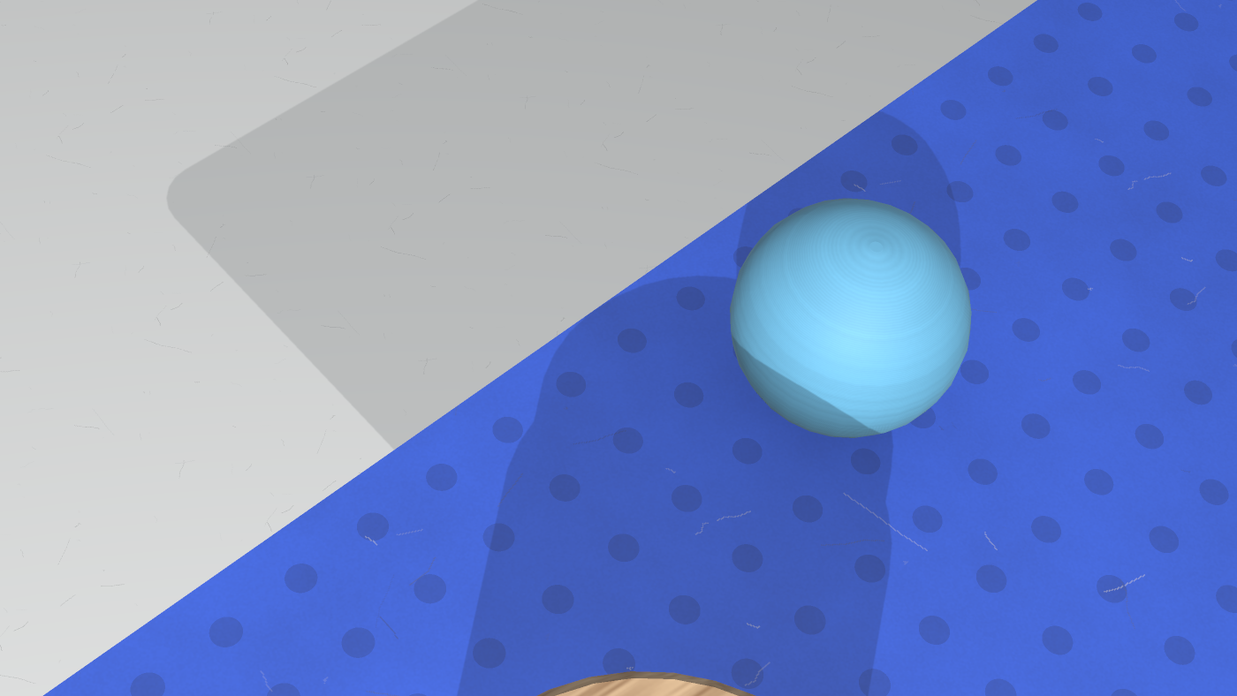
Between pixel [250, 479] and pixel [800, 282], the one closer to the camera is pixel [800, 282].
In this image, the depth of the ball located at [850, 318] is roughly 41.5 centimetres.
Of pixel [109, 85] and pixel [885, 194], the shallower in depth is pixel [885, 194].
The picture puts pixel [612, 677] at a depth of 29.0 centimetres.
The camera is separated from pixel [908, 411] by 43.0 centimetres.
